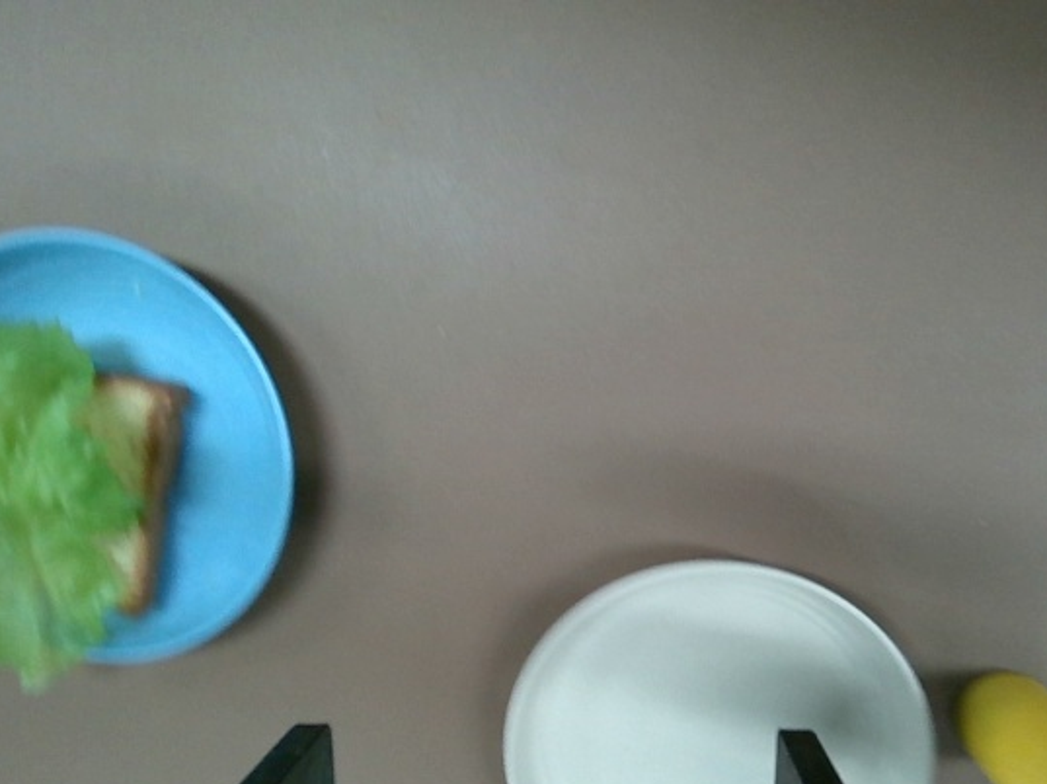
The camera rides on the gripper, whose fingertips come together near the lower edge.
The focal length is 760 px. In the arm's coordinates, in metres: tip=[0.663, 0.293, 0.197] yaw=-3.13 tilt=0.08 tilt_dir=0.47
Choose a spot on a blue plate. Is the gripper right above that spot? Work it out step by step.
Blue plate: at (145, 320)
Where the gripper would land: (614, 533)
Offset right in the picture ~ -0.218 m
Offset up in the picture ~ 0.104 m
Picture right, in the arm's axes = (cos(yaw), sin(yaw)) = (cos(-3.13), sin(-3.13)) = (-1.000, -0.012)
Picture up, in the arm's axes = (-sin(yaw), cos(yaw)) = (0.012, -1.000)
Move = offset right * picture right + offset up * picture up = -0.218 * (-1.000, -0.012) + 0.104 * (0.012, -1.000) = (0.219, -0.101) m
New position = tip + move = (0.663, 0.293) + (0.219, -0.101) = (0.882, 0.192) m
Length of the move = sqrt(0.219**2 + (-0.101)**2) = 0.241 m
Lined up (within 0.02 m)? 0.241 >= 0.02, so no
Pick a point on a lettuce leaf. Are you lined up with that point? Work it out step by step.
Lettuce leaf: at (63, 463)
Where the gripper would land: (614, 533)
Offset right in the picture ~ -0.239 m
Offset up in the picture ~ 0.041 m
Picture right, in the arm's axes = (cos(yaw), sin(yaw)) = (cos(-3.13), sin(-3.13)) = (-1.000, -0.012)
Picture up, in the arm's axes = (-sin(yaw), cos(yaw)) = (0.012, -1.000)
Move = offset right * picture right + offset up * picture up = -0.239 * (-1.000, -0.012) + 0.041 * (0.012, -1.000) = (0.239, -0.038) m
New position = tip + move = (0.663, 0.293) + (0.239, -0.038) = (0.902, 0.255) m
Length of the move = sqrt(0.239**2 + (-0.038)**2) = 0.242 m
Lined up (within 0.02 m)? 0.242 >= 0.02, so no
